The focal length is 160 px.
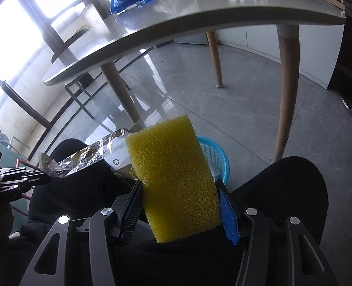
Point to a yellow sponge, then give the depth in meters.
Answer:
[172, 176], 0.105 meters

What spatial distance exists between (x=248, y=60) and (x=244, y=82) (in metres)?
0.307

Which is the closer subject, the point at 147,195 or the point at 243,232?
the point at 243,232

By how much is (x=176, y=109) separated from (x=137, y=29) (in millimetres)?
982

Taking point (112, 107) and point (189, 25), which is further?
point (112, 107)

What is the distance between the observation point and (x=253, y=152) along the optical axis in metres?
0.730

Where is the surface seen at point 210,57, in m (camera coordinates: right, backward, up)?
(0.314, -1.248, 0.793)

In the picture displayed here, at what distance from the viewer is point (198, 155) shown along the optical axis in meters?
0.110

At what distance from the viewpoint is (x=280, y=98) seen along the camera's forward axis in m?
0.812

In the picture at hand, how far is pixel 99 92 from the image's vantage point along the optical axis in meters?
1.598

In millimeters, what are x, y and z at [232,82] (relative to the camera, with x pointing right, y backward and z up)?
(403, -1007, 436)

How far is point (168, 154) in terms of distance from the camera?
0.111 metres

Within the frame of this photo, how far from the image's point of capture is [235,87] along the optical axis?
97.2cm

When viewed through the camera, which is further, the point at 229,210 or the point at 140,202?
the point at 140,202

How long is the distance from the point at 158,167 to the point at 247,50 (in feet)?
4.909

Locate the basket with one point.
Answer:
(215, 158)

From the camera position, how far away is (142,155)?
0.113 m

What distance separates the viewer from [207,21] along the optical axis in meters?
0.065

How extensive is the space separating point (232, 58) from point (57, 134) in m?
2.138

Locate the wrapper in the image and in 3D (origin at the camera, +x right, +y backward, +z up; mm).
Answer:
(84, 156), at (-143, -213, -21)
